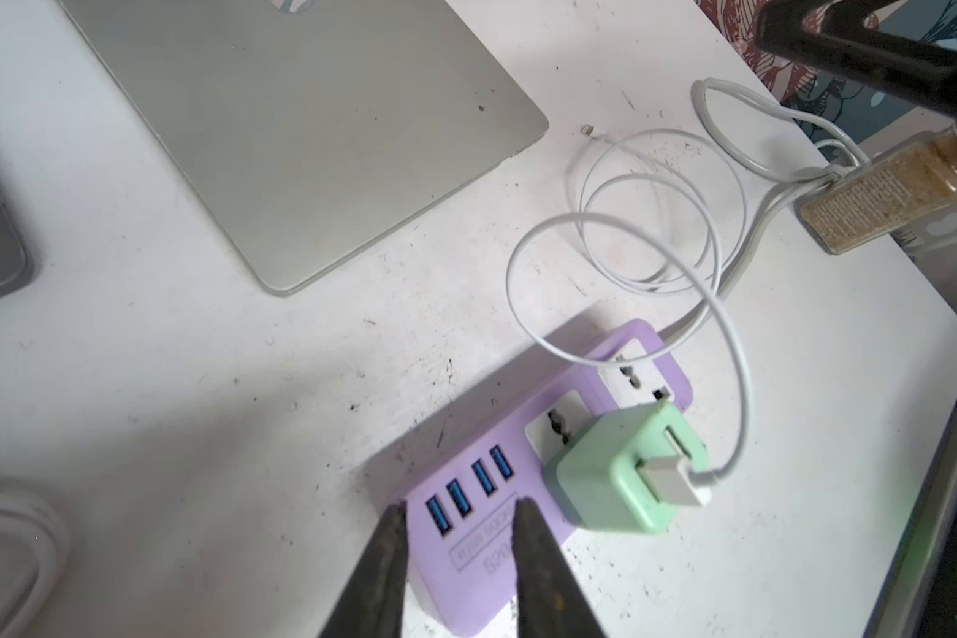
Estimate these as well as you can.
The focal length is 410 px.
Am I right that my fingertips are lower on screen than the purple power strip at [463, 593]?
no
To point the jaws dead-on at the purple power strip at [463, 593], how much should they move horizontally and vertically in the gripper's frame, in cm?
0.2cm right, 6.6cm down
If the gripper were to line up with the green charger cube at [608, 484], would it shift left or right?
right
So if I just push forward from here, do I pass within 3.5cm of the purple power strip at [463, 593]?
no
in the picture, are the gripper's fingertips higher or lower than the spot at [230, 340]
lower
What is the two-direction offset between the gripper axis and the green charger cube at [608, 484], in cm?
4.9cm right, 2.6cm down
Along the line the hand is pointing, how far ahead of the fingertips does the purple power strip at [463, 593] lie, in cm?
roughly 2.0cm
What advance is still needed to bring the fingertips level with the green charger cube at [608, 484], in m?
roughly 0.029m
